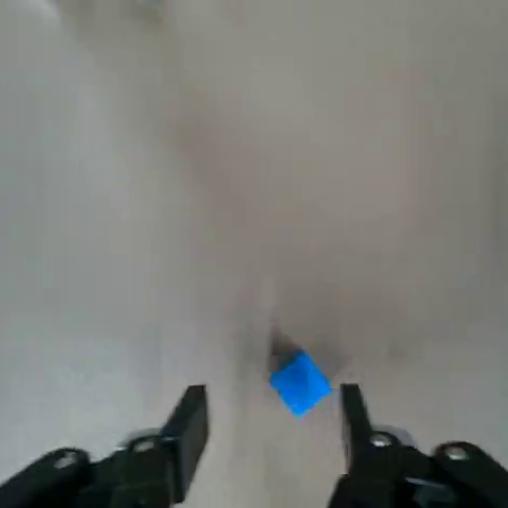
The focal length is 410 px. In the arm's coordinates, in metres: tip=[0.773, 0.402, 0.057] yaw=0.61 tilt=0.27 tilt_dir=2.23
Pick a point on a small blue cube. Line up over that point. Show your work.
Small blue cube: pixel (301, 383)
Going straight down, the gripper lands at: (281, 386)
Offset right in the image ≈ 0.009 m
Offset up in the image ≈ 0.002 m
Image right, in the arm's axes = (cos(yaw), sin(yaw)) = (cos(0.61), sin(0.61)) = (0.820, 0.573)
Image up, in the arm's axes = (-sin(yaw), cos(yaw)) = (-0.573, 0.820)
Move = offset right · image right + offset up · image up = 0.009 · (0.820, 0.573) + 0.002 · (-0.573, 0.820) = (0.006, 0.007) m
Target = tip + move = (0.773, 0.402) + (0.006, 0.007) = (0.779, 0.409) m
Distance to move = √(0.006² + 0.007²) = 0.009 m
Lined up to begin with (within 0.02 m)? 0.009 < 0.02, so yes
